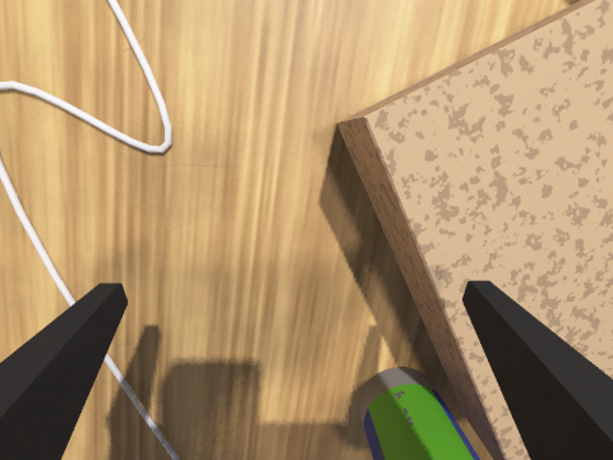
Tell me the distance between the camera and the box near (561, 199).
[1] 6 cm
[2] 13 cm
[2] 13 cm
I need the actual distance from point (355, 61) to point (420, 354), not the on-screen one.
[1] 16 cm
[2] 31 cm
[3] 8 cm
[1] 16 cm
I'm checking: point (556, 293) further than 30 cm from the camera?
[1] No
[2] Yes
[1] No
